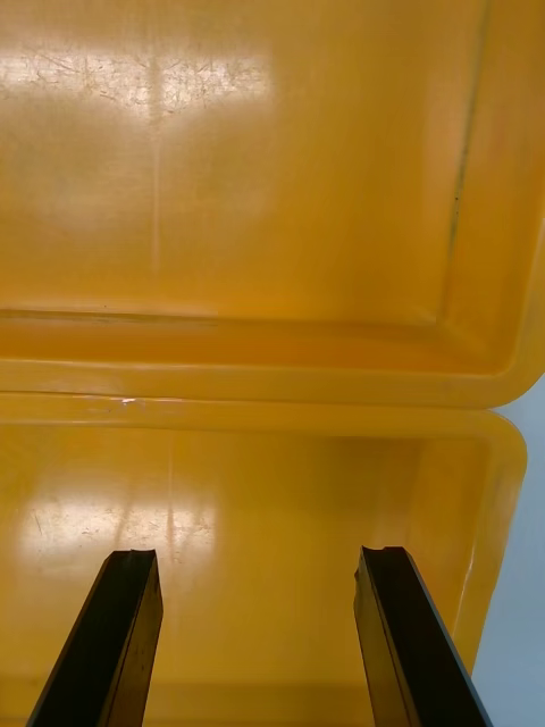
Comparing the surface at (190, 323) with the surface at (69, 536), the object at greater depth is the surface at (69, 536).
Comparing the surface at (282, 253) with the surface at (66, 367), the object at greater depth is the surface at (282, 253).
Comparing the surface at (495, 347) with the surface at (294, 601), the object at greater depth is the surface at (294, 601).
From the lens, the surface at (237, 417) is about 0.186 m away.
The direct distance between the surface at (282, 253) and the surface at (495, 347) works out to 0.110 m.
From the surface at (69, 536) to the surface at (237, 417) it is 0.169 m.
